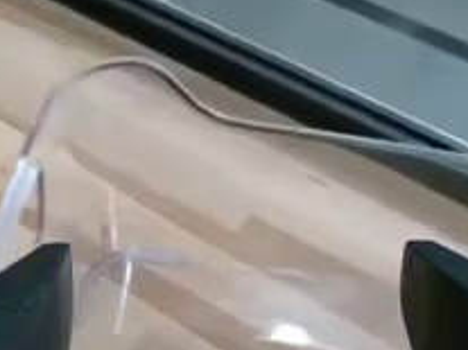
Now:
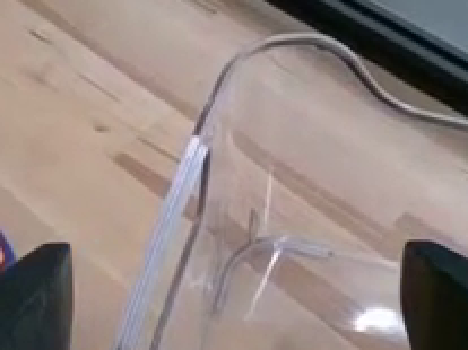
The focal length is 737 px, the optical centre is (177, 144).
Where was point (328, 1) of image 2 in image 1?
[173, 28]
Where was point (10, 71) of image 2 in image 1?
out of view
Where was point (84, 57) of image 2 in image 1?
out of view
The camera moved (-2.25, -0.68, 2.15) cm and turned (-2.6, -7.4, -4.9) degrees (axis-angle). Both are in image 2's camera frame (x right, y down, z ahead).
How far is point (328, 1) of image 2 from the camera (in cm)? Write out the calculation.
In image 1: (173, 28)
Lens distortion: small
With the camera's turn undone = (173, 28) rotated by (2.6, 7.4, 4.9) degrees = (281, -4)
Shift in x = 281 − 328 = -47 px
Pixels from centre = 281 − 177 = 104 px
Depth = (focal length × move right − pixels from centre × move ahead) / shift = (737 × (-2.25) − 104 × 2.15) / (-47) = (-1658.25 − 223.6) / (-47) = -1881.85 / (-47) = 40.0 cm
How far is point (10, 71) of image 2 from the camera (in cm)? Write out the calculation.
In image 1: out of view, so can't triangulate
Depth ≈ 37.7 cm
